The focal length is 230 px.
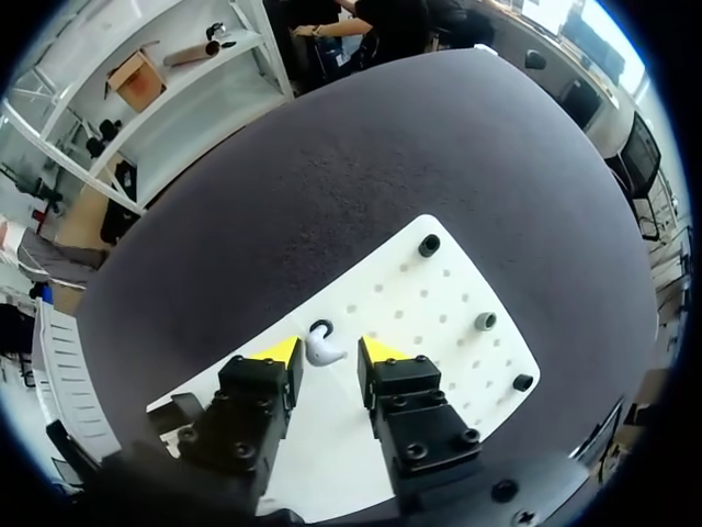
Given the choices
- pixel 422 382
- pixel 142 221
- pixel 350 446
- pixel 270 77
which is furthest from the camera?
pixel 270 77

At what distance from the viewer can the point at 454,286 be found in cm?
13.3

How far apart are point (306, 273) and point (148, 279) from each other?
158mm

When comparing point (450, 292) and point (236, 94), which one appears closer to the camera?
point (450, 292)

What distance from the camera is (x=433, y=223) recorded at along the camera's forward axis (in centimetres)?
14.7

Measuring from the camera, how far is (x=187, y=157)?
1.009m

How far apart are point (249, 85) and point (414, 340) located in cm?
165.2

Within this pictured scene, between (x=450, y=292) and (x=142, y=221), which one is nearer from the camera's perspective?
(x=450, y=292)

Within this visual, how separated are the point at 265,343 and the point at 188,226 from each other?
125 millimetres

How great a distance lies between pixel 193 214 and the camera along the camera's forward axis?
6.94 inches

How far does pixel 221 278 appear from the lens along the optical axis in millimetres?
156

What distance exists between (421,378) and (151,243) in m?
0.244

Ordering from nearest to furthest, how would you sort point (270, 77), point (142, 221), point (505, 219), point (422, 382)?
point (422, 382) < point (505, 219) < point (142, 221) < point (270, 77)

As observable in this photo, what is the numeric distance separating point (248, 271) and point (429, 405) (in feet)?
0.452

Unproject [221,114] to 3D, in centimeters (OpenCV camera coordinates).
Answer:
(-69.4, -84.5, 106.8)

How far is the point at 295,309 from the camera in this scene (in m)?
0.144

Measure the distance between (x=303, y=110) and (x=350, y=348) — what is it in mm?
217

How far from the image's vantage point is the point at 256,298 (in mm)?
149

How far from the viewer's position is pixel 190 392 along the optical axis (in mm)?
127

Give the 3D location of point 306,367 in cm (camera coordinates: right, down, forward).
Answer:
(-1.9, 6.7, 12.9)

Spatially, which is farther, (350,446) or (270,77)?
(270,77)

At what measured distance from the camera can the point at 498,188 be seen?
153 mm

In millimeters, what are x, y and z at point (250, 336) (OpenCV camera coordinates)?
(-58, 54, 141)
